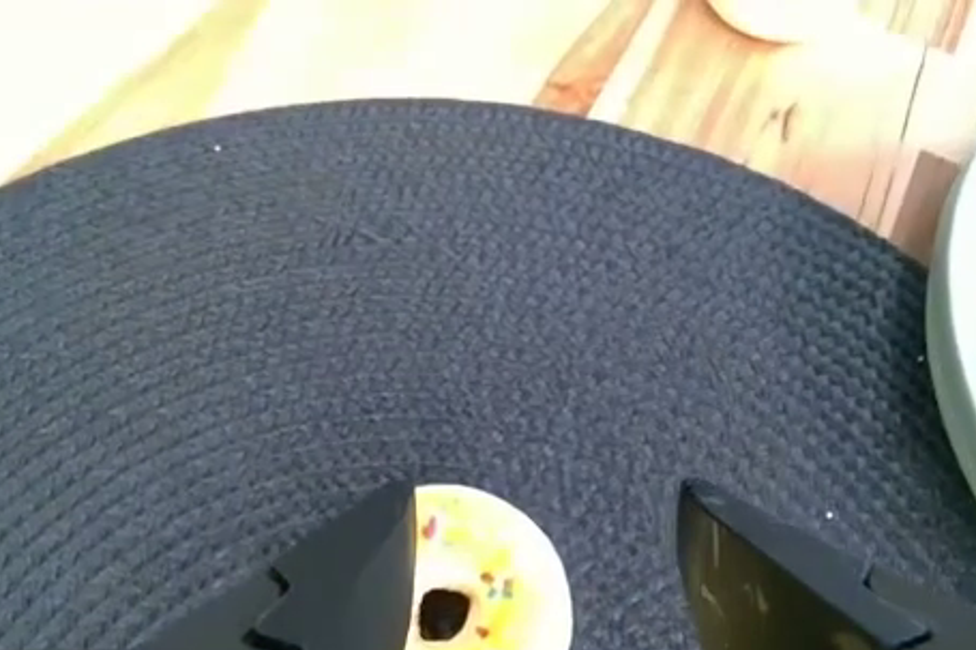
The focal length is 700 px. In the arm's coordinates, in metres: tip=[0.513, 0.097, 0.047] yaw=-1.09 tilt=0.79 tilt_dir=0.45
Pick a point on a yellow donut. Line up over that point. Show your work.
Yellow donut: pixel (466, 614)
Where the gripper would land: (538, 543)
Gap right in the picture ≈ -0.014 m
Gap up in the picture ≈ -0.013 m
Picture right, in the arm's axes = (cos(yaw), sin(yaw)) = (cos(-1.09), sin(-1.09)) = (0.462, -0.887)
Picture up, in the arm's axes = (-sin(yaw), cos(yaw)) = (0.887, 0.462)
Move = gap right · picture right + gap up · picture up = -0.014 · (0.462, -0.887) + (-0.013) · (0.887, 0.462) = (-0.018, 0.006) m
Target = tip + move = (0.513, 0.097) + (-0.018, 0.006) = (0.495, 0.103) m
Length of the move = √((-0.018)² + 0.006²) = 0.019 m
Already lined up (within 0.02 m)? 0.019 < 0.02, so yes
